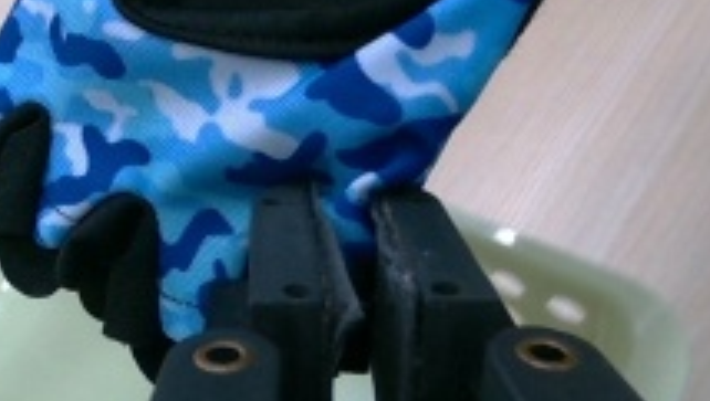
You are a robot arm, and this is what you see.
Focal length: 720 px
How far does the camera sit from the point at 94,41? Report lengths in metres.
The camera is 0.099 m from the point at 94,41.

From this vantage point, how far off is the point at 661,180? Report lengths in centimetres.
Looks like 27.6 cm.

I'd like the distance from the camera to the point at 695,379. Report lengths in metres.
That's 0.233 m.

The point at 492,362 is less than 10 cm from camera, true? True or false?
True

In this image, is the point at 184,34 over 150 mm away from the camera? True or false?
False

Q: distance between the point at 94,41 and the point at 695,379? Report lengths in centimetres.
I'd say 20.9 cm.

